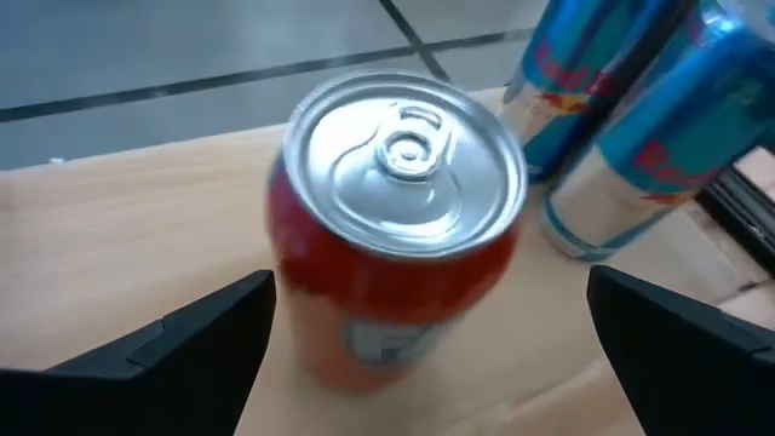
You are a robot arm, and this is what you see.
From the camera, how far is the red can at <394, 230>? Reply in plain English.
Answer:
Looks like 8.6 cm.
In the gripper's frame, what is the left/right and up/down move toward the red can at <394, 230>? Reply in plain English.
Answer:
You'd go 0.9 cm to the left and 2.4 cm up.
